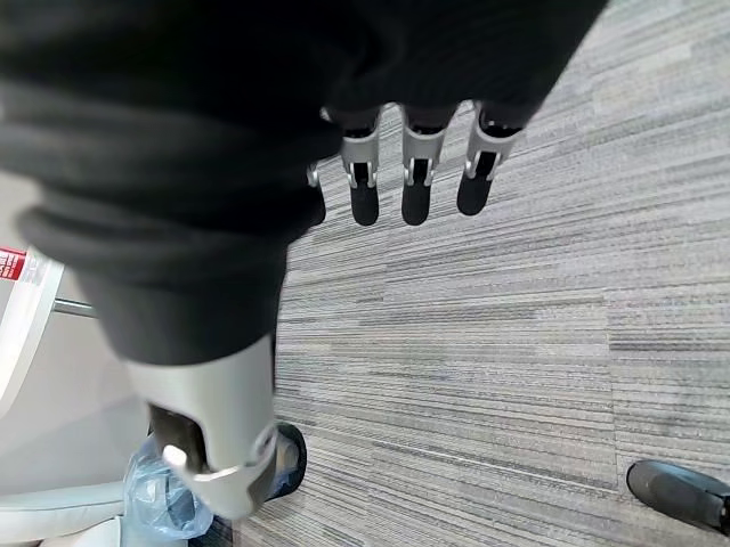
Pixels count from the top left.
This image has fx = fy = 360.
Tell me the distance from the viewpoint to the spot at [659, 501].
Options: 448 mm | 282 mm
448 mm
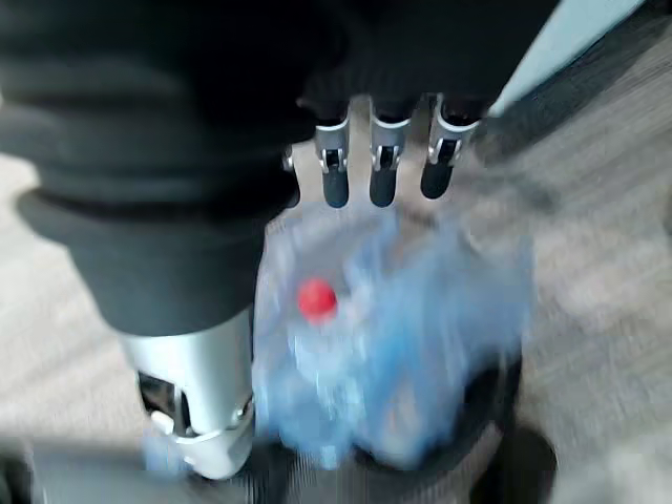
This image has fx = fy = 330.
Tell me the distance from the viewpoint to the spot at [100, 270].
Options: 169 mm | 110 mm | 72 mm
110 mm
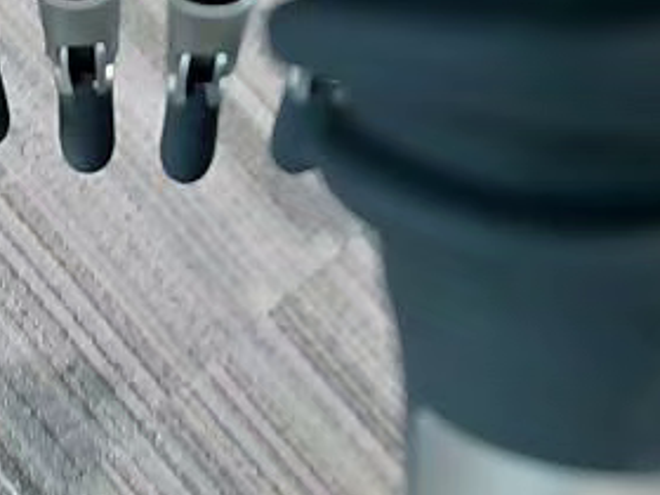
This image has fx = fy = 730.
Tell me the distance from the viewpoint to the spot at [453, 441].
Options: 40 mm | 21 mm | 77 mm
77 mm
